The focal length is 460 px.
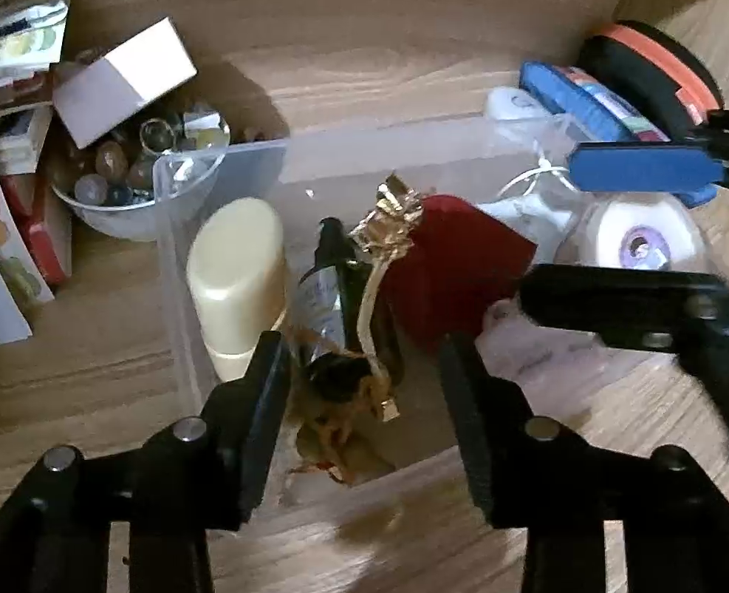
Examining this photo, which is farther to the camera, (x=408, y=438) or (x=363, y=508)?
(x=408, y=438)

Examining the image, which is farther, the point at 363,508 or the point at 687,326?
the point at 363,508

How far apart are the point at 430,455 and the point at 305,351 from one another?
0.074 metres

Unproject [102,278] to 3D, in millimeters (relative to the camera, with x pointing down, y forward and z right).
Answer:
(-6, 225, -148)

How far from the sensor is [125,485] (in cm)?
7.4

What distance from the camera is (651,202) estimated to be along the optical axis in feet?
0.578

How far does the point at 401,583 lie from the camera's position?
159mm

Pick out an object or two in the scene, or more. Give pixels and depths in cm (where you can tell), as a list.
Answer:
- dark gold-ribboned bottle (332, 298): 19.1 cm
- clear plastic bin (221, 194)

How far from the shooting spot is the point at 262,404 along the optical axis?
0.094 metres

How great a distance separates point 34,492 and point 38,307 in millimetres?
186

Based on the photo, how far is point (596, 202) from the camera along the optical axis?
0.588 ft

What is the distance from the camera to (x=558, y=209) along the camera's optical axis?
0.747 feet

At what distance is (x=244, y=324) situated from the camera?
11.8 centimetres

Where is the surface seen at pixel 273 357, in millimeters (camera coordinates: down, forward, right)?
(15, 108, -22)

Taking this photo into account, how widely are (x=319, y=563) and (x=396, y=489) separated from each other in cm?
4.5

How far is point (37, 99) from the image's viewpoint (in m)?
0.137

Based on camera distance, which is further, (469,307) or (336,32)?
(336,32)

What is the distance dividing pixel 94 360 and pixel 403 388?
0.503 ft
